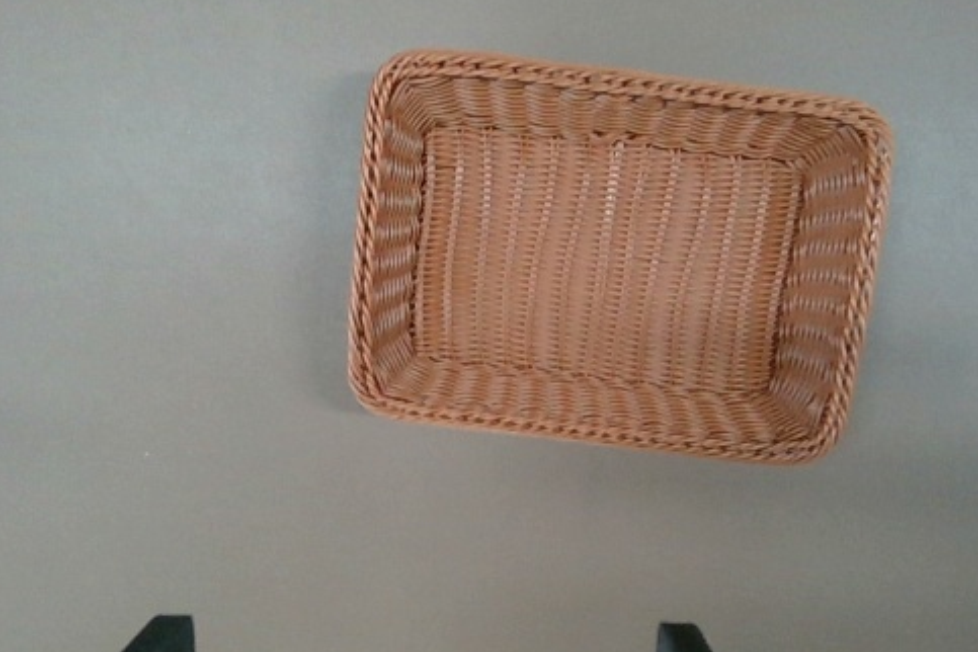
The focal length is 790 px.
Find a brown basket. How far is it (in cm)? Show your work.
Position in the image: (620, 258)
Edge pixels: (359, 226), (872, 288)
Apparent size = √((872 - 359)² + (288 - 226)²) = 517 px
Real size ≈ 34.3 cm
Depth = focal length · real size / apparent size = 790 · 34.3 / 517 = 52.4 cm
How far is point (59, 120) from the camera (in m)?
0.577
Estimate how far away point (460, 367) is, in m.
0.597
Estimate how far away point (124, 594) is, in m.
0.639
